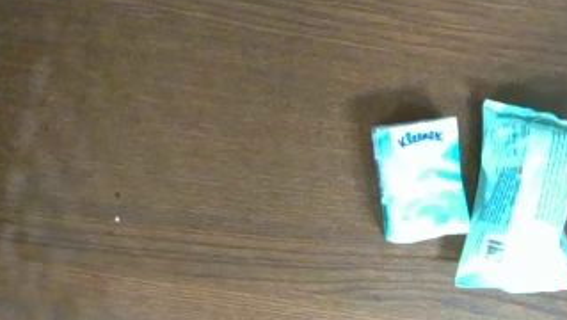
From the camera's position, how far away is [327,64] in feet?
1.28

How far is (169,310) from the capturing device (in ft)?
1.29

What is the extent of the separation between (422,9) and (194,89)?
0.16 metres

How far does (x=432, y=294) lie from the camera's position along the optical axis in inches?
15.38

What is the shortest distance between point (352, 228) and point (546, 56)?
17.7 centimetres

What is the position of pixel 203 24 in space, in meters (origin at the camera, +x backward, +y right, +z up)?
(-0.390, -0.054, 0.092)

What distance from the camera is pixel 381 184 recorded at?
366mm

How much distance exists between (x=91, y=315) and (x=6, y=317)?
2.26 inches

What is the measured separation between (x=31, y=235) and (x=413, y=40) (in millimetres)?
290

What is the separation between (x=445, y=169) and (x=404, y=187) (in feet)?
0.09

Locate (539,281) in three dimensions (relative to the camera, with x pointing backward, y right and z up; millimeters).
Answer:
(-359, 162, -77)

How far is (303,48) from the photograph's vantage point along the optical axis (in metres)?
0.39

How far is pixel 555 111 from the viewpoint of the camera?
38.8 centimetres

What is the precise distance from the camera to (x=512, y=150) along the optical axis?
35.5cm

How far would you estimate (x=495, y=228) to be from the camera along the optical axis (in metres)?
0.36

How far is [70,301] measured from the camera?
0.39 meters

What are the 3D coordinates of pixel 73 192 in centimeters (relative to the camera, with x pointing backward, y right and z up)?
(-39.2, -14.1, -2.2)

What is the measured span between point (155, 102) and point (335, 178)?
0.431ft
